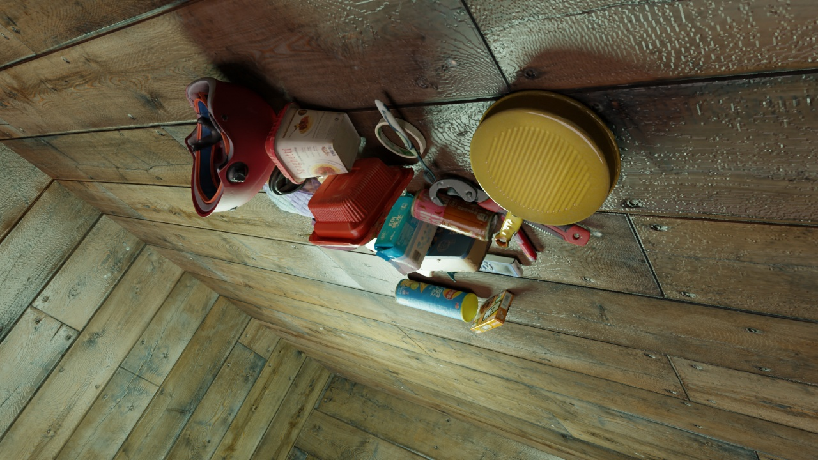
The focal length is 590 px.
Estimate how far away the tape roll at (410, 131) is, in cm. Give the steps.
Edges: (376, 124), (425, 150)
True size ≈ 8.9 cm
Apparent size = √((425 − 376)² + (150 − 124)²) = 55 px
Distance = focal length × true size ÷ apparent size = 590 × 8.9 ÷ 55 = 95.5 cm
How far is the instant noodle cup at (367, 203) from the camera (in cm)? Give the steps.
Edges: (378, 158), (322, 246)
True size ≈ 18.0 cm
Apparent size = √((378 − 322)² + (246 − 158)²) = 104 px
Distance = focal length × true size ÷ apparent size = 590 × 18.0 ÷ 104 = 102.1 cm
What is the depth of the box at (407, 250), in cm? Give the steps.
Edges: (434, 225), (398, 272)
True size ≈ 12.7 cm
Apparent size = √((434 − 398)² + (272 − 225)²) = 59 px
Distance = focal length × true size ÷ apparent size = 590 × 12.7 ÷ 59 = 127.0 cm
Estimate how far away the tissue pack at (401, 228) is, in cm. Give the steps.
Edges: (413, 194), (380, 257)
True size ≈ 13.4 cm
Apparent size = √((413 − 380)² + (257 − 194)²) = 71 px
Distance = focal length × true size ÷ apparent size = 590 × 13.4 ÷ 71 = 111.4 cm
